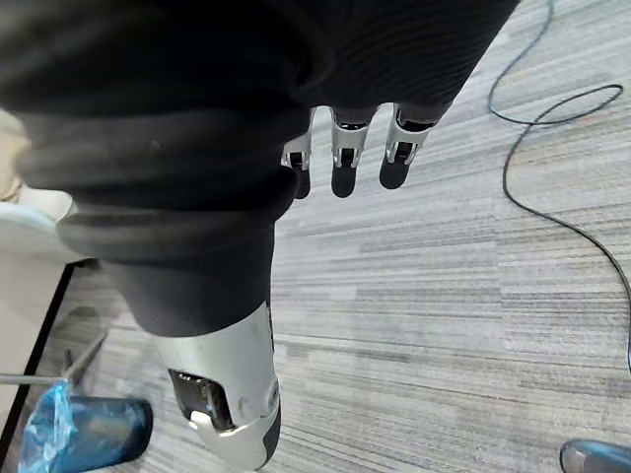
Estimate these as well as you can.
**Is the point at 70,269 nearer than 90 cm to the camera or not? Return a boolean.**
False

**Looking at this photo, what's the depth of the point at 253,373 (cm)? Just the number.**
6.9

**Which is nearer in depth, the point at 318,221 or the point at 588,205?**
point at 588,205

